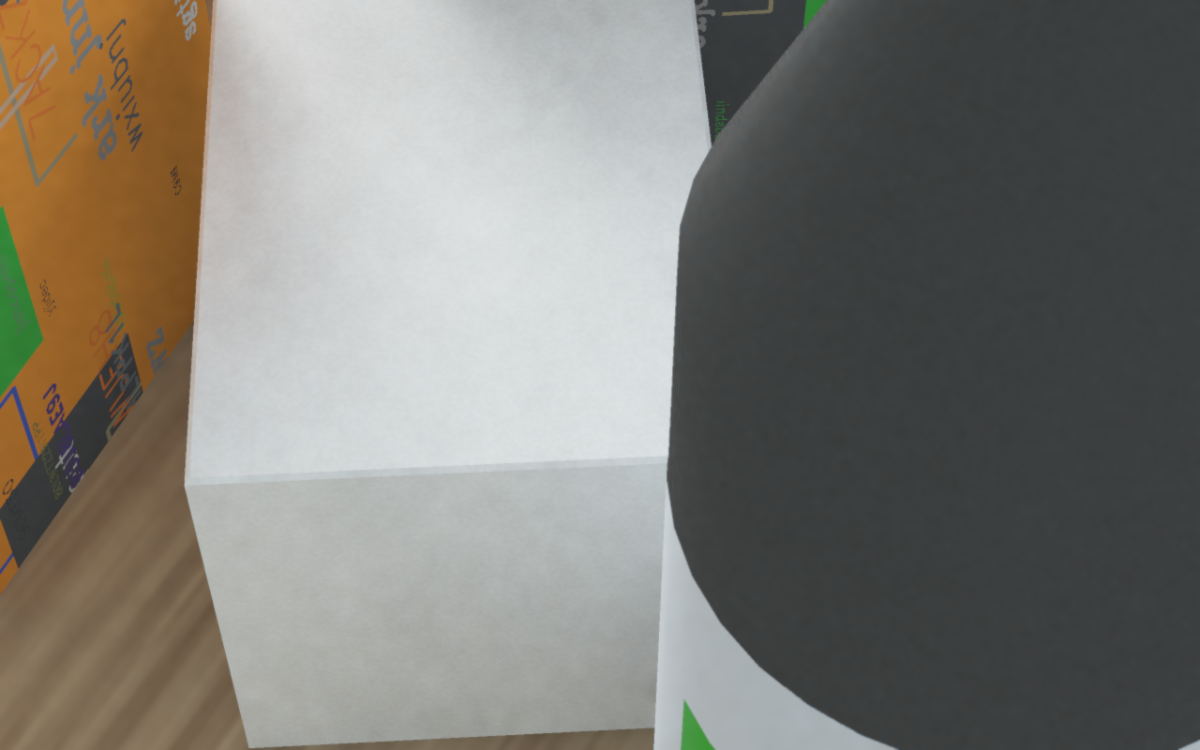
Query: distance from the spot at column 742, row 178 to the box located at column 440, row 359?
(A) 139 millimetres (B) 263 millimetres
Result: A
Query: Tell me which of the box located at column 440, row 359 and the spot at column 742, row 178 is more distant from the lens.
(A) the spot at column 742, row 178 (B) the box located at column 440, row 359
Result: B
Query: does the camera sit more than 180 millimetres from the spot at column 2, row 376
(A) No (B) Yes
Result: B
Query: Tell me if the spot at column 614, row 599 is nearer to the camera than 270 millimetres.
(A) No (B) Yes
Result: A
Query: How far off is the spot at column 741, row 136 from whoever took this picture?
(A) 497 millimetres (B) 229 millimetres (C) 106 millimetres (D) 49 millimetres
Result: B
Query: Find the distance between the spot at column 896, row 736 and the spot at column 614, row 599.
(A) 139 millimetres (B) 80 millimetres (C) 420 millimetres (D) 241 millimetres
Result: A
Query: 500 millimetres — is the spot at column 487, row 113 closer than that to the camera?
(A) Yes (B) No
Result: A
